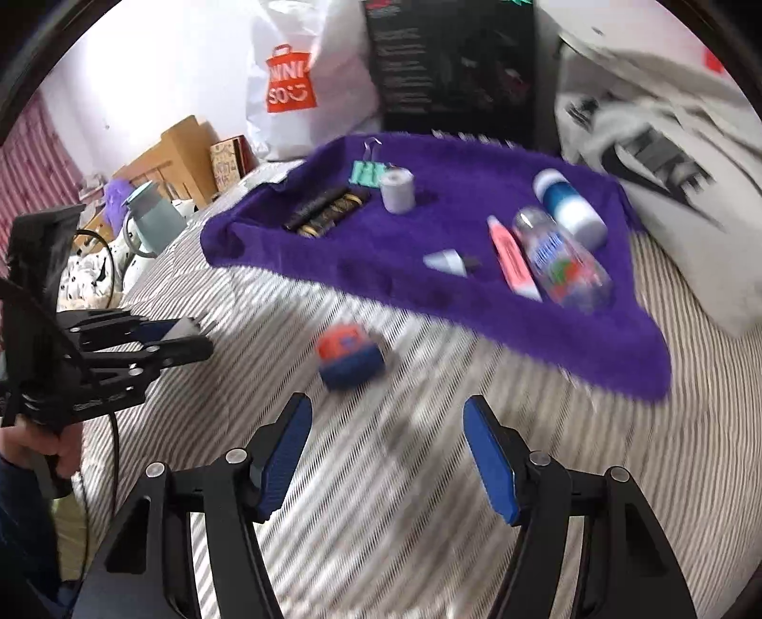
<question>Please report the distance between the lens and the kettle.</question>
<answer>Around 479 millimetres.</answer>
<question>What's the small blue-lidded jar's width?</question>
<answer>Around 36 millimetres.</answer>
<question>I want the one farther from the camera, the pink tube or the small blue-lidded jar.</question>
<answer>The pink tube.</answer>
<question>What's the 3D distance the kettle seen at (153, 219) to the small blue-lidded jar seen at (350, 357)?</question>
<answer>Around 659 millimetres.</answer>
